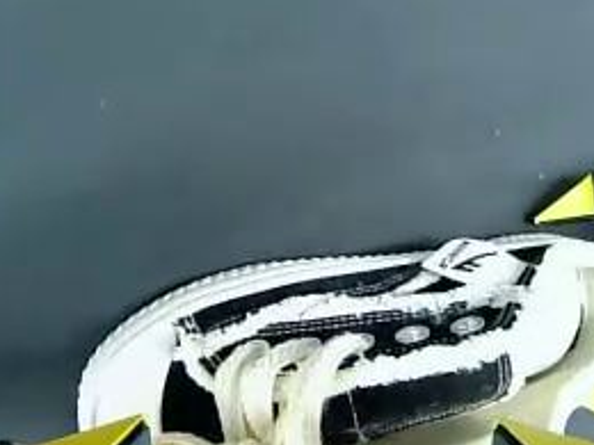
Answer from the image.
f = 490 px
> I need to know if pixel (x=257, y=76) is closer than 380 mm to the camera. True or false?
True.
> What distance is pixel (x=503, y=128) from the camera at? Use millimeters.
I'd estimate 240 mm.
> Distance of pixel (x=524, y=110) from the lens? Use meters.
Estimated at 0.243 m.
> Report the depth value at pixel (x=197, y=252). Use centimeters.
22.1 cm from the camera.
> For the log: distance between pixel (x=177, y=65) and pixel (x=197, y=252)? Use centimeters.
The distance is about 9.4 cm.
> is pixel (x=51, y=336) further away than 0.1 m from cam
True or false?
True.
